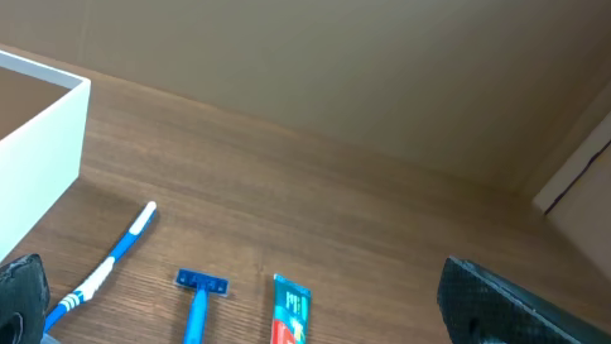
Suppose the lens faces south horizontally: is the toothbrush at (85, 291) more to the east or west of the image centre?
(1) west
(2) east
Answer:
(2) east
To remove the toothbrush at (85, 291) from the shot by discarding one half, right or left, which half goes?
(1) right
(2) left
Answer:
(2) left
